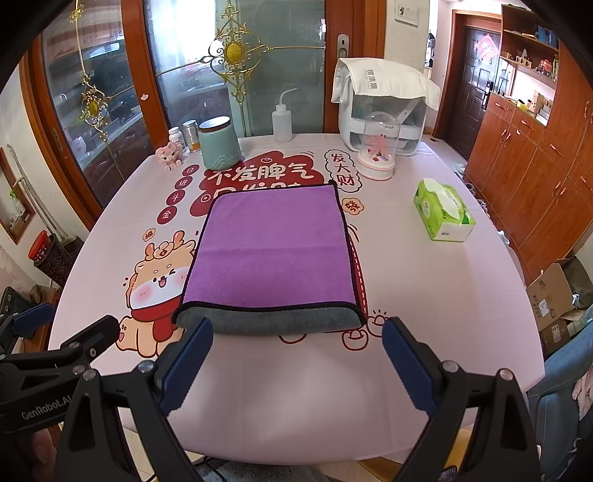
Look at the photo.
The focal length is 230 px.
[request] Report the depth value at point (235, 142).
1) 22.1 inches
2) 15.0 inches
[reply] 1)
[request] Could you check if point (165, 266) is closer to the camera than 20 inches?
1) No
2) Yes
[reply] 2)
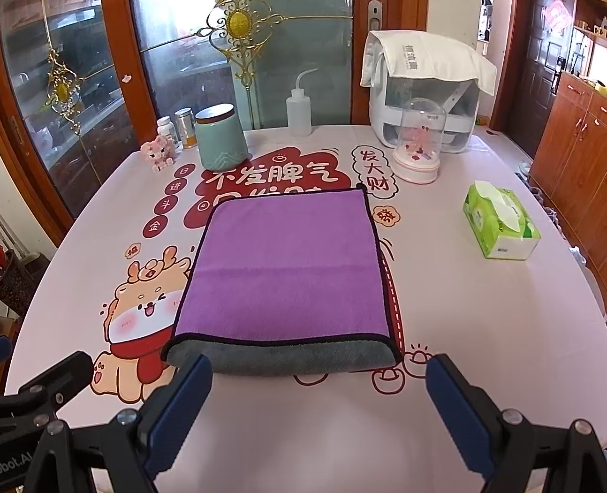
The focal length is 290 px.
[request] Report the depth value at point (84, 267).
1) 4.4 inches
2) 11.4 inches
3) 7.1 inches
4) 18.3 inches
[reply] 4)
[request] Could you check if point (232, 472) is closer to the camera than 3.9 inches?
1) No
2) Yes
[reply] 1)
